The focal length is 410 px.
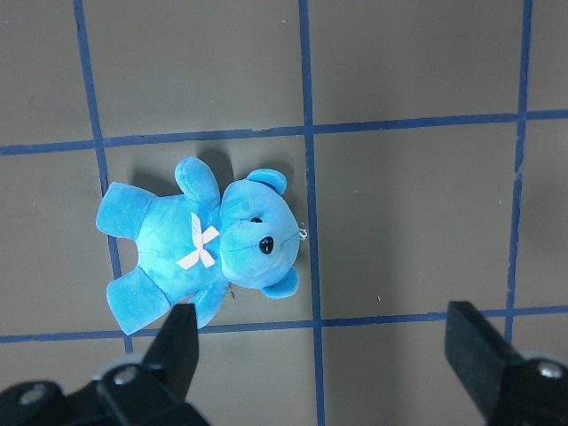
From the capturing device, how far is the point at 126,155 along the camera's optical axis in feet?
1.53

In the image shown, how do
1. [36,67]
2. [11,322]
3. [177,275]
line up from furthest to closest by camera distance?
[11,322] > [36,67] > [177,275]

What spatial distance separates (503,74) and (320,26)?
0.21 meters

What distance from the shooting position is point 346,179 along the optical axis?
0.47m

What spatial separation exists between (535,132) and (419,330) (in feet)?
0.87

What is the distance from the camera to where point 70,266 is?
485 mm

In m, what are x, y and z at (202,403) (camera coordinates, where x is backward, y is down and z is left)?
(-0.510, 0.238, 0.106)

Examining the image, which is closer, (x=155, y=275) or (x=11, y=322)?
(x=155, y=275)

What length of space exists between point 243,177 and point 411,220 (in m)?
0.20

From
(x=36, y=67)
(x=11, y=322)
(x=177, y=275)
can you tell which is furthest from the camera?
(x=11, y=322)

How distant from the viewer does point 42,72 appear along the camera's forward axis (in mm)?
453

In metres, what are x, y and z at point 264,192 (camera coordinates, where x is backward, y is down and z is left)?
(-0.429, -0.021, 0.024)

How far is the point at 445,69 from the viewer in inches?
17.87

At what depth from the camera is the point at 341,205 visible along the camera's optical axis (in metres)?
0.47

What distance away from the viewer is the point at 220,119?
1.510 feet

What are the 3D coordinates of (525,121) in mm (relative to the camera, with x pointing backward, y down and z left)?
(-463, -103, -269)

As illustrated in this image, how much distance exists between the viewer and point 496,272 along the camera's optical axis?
0.49 m

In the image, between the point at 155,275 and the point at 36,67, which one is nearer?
the point at 155,275

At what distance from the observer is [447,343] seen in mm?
142

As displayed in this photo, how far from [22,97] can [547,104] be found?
23.16 inches

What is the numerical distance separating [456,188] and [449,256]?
0.266 ft

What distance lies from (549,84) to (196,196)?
408 millimetres

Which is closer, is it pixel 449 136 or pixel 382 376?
pixel 449 136
